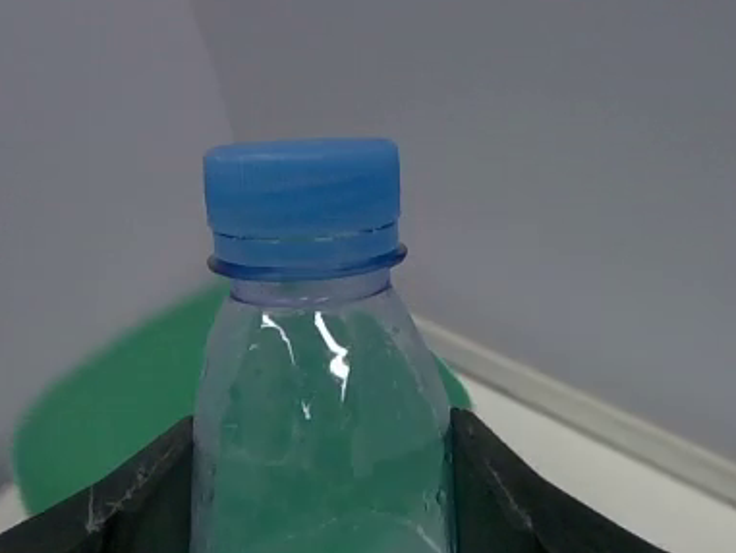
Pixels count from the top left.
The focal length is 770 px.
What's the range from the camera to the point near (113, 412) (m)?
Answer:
Approx. 0.445 metres
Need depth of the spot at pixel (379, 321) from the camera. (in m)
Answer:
Approx. 0.126 metres
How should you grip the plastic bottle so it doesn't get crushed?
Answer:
Gently, with light pressure on its sides.
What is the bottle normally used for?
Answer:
Holding drinks such as water.
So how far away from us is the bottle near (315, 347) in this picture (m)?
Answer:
Approx. 0.122 metres
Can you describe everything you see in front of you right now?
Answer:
A clear plastic bottle with a blue cap is upright between two dark gripper fingers. Behind it is a blurry green object on a pale surface. Plain grey walls fill the background.
